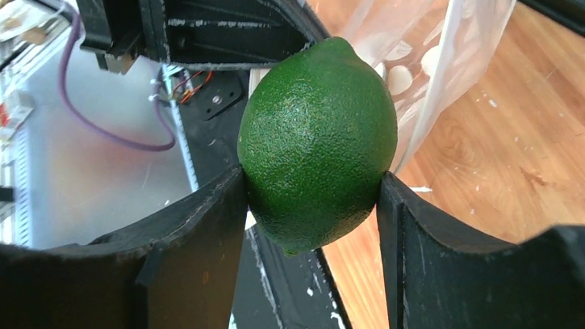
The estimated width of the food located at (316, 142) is 6 cm.
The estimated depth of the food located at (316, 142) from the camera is 12 cm.
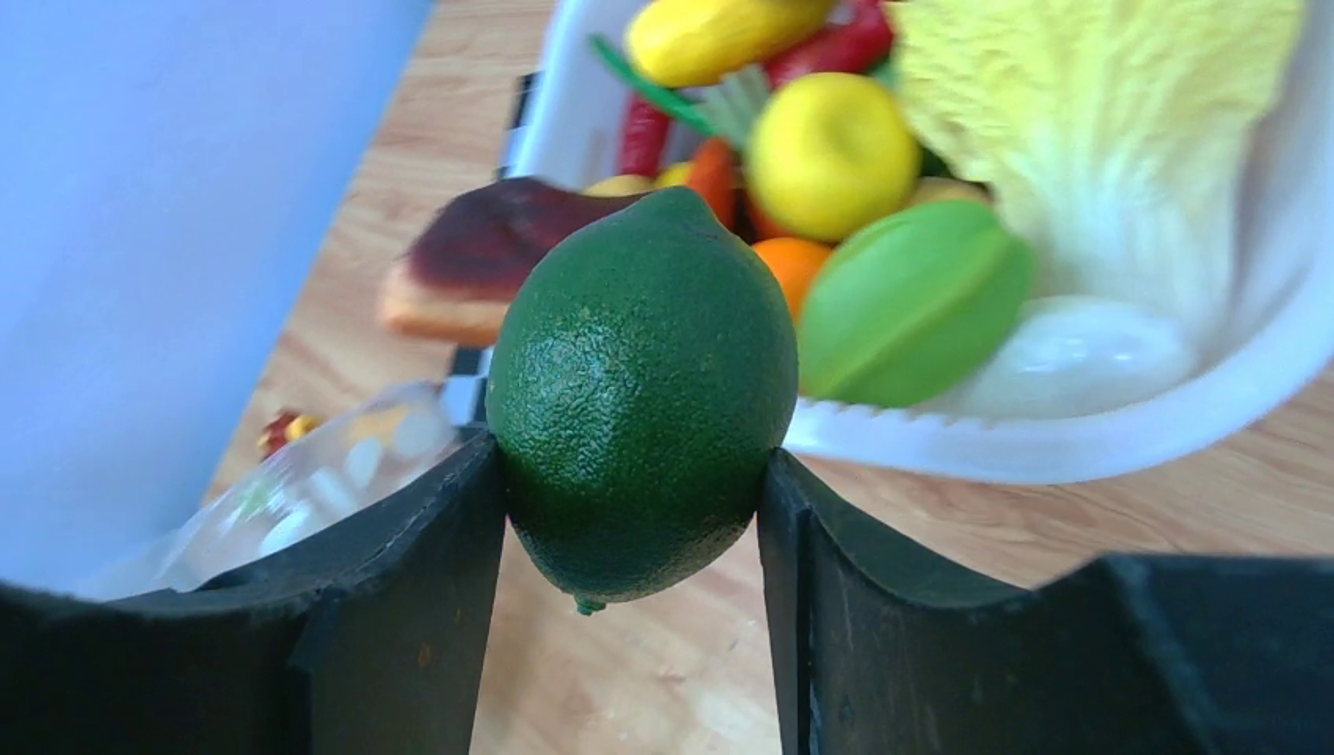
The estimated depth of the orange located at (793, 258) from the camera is 31 cm.
